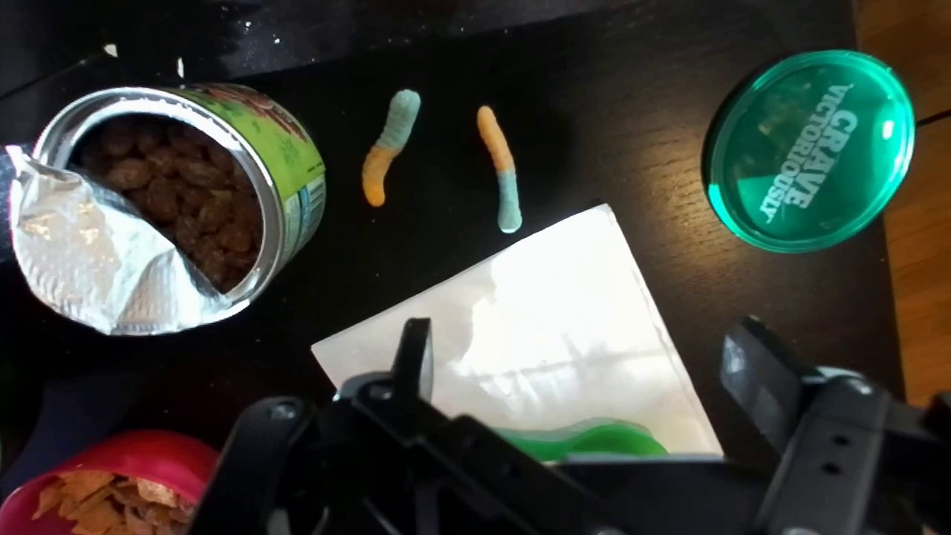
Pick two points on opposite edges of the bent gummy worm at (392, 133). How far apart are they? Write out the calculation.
Physical size ≈ 5.1 cm
Opposite edges: (367, 200), (409, 90)
Apparent size = √((409 − 367)² + (200 − 90)²) = 118 px
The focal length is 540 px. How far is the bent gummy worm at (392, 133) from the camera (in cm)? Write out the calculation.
Depth = focal length × physical size ÷ apparent size = 540 × 5.1 ÷ 118 = 23.3 cm
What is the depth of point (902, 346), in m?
0.273
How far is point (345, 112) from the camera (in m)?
0.238
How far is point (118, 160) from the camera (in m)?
0.203
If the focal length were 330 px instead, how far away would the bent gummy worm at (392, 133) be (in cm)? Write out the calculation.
Depth = focal length × physical size ÷ apparent size = 330 × 5.1 ÷ 118 = 14.3 cm
